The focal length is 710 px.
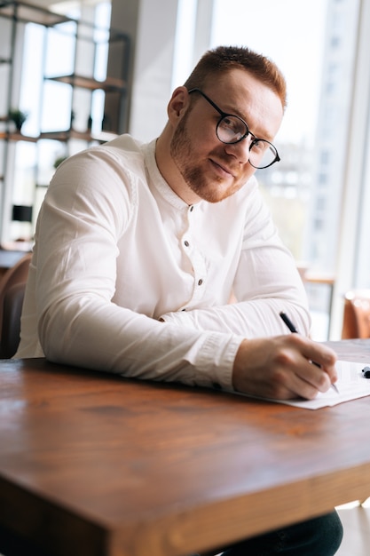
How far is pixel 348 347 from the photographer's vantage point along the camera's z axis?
170cm

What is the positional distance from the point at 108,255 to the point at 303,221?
4999 millimetres

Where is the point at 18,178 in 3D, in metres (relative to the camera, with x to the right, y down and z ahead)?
(-2.23, -1.32, 9.49)

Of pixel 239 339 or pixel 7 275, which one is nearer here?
pixel 239 339

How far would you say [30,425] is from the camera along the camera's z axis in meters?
0.77

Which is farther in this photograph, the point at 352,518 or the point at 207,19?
the point at 207,19

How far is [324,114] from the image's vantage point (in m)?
5.99

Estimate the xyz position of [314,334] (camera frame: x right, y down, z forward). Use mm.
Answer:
(1089, 474, 5961)

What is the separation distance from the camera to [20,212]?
7.42 metres

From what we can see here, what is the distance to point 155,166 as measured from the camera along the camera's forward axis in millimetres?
1640

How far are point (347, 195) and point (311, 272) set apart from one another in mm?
704

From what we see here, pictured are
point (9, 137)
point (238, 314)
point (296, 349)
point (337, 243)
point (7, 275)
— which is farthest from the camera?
point (9, 137)

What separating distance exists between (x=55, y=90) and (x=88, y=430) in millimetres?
8286

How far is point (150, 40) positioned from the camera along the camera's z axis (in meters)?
6.30

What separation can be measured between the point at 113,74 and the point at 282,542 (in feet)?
19.2

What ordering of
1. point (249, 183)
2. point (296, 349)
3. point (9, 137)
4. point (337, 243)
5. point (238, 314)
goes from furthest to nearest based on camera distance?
point (9, 137)
point (337, 243)
point (249, 183)
point (238, 314)
point (296, 349)

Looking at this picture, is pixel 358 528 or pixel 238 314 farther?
pixel 358 528

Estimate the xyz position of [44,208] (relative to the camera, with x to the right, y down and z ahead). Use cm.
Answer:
(-27, -14, 138)

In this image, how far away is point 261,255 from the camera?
1858 millimetres

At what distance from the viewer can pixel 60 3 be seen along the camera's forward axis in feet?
31.2

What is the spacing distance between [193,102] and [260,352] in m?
0.78

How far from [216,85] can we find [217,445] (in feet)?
3.31

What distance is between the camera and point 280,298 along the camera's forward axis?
1721mm
